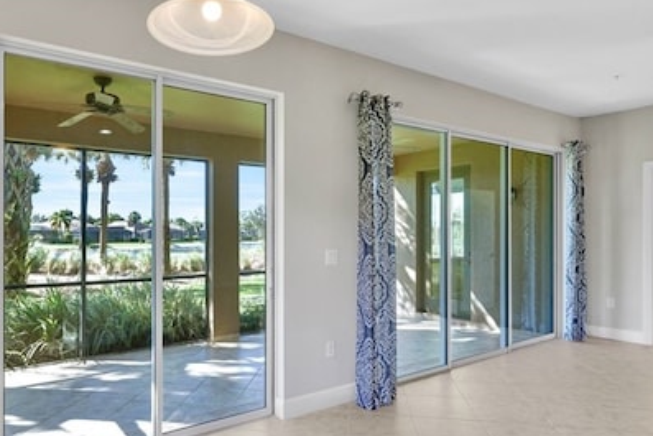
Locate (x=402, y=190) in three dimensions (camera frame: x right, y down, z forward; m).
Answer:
(0.70, -0.26, 4.66)

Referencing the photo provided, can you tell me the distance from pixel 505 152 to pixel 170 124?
13.3 ft

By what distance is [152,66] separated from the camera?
2.84 m

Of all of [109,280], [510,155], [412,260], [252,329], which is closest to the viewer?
[109,280]

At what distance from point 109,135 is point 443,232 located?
132 inches

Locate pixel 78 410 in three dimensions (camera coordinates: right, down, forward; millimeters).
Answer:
(-1602, 1242, 2734)

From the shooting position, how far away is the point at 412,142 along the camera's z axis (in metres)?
4.76

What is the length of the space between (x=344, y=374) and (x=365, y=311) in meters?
0.56

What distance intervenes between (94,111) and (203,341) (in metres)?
1.78

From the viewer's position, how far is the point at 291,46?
3.57 m

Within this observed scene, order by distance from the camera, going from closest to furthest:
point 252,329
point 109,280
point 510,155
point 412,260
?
1. point 109,280
2. point 252,329
3. point 412,260
4. point 510,155

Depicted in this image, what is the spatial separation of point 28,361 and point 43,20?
76.2 inches

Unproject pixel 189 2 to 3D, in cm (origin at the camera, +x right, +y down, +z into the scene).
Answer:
(-45, -70, 150)

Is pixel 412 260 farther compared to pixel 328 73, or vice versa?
pixel 412 260

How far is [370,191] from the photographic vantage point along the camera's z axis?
380 cm

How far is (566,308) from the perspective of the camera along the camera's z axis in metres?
6.29

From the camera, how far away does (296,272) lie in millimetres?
3525

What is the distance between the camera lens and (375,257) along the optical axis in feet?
12.4

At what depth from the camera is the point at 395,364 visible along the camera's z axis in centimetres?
389

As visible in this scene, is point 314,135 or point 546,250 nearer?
point 314,135

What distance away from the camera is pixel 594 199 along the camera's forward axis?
650 cm

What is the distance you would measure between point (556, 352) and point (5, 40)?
5.94 meters

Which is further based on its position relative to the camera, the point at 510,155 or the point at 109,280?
the point at 510,155
